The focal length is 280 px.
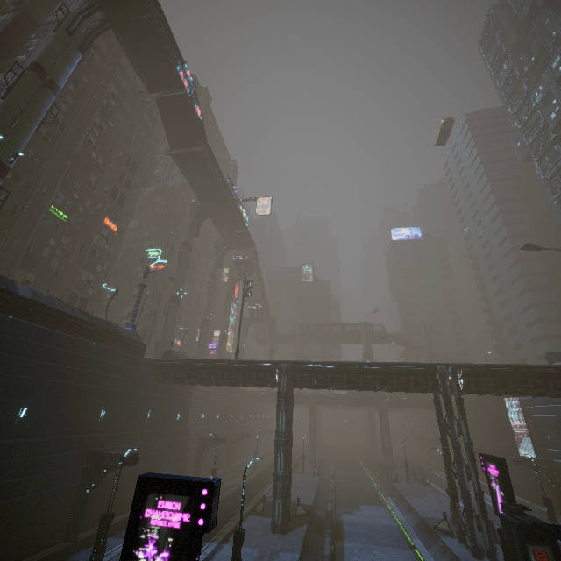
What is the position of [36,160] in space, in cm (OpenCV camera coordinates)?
(-2445, -1198, 2809)

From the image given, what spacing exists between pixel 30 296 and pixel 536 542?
99.5ft

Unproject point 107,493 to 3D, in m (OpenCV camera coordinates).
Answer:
(-13.21, 16.22, 21.41)

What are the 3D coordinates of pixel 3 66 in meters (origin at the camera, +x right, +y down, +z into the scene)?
(-26.87, -20.82, 27.25)

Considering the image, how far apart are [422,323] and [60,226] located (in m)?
71.5

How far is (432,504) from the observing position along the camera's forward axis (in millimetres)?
29906

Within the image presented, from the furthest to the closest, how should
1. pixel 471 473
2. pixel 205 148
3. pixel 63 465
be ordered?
pixel 205 148
pixel 471 473
pixel 63 465

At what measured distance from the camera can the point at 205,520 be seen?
7.19 metres

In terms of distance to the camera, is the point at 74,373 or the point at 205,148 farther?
the point at 205,148

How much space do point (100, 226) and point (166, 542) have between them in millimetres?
35179

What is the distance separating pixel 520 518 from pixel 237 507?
71.0ft

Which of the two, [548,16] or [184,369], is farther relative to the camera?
[548,16]

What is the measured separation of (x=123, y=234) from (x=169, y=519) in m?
39.5

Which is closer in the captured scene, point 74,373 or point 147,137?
point 74,373

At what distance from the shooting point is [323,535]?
21625 millimetres

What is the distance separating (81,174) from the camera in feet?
103

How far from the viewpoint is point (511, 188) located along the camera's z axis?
6241 cm

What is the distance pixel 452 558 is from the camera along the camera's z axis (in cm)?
1872

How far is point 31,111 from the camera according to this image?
20.8 meters

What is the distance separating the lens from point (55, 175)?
28516 mm

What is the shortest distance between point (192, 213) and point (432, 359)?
198 feet

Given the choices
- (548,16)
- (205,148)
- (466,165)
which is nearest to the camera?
(205,148)

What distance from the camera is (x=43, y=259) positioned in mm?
26984
